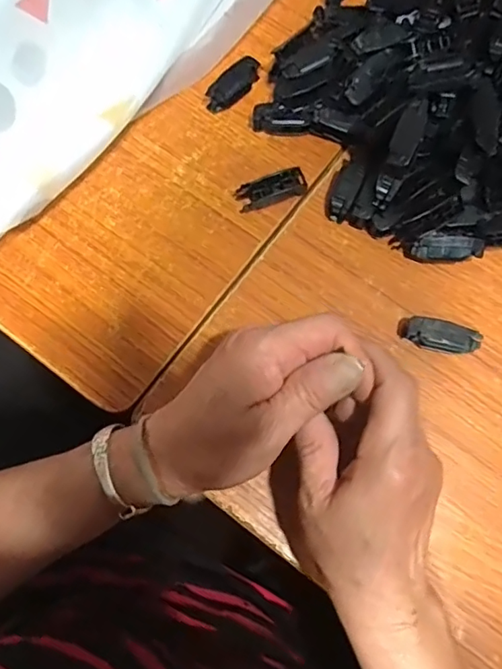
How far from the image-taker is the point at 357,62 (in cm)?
37.3

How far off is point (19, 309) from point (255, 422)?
0.681 ft

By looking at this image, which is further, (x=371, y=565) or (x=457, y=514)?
(x=457, y=514)

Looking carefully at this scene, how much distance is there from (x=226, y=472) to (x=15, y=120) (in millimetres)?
287

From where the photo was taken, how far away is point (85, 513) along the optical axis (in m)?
0.275

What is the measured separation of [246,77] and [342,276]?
172mm

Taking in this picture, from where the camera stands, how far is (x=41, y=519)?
273 mm

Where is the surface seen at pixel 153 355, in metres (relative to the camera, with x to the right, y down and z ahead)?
(-0.066, 0.014, 0.358)

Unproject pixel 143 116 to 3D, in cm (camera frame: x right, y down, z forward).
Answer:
(-8.2, -16.7, 40.2)

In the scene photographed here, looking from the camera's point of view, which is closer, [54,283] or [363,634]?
[363,634]

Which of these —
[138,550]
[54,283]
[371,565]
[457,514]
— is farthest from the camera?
[138,550]

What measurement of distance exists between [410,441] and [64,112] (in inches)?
13.42

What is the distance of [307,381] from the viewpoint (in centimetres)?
25.3

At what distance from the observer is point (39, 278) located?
372 mm

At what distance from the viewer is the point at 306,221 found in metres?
0.382

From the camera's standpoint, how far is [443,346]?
0.349m

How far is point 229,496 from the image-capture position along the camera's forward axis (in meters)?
0.335

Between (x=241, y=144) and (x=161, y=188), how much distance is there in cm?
7.0

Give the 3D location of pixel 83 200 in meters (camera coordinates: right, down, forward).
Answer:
(-0.124, -0.099, 0.388)

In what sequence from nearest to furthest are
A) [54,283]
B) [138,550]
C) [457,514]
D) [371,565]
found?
1. [371,565]
2. [457,514]
3. [54,283]
4. [138,550]

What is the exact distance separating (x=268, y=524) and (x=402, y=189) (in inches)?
9.52

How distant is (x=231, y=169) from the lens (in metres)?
0.392
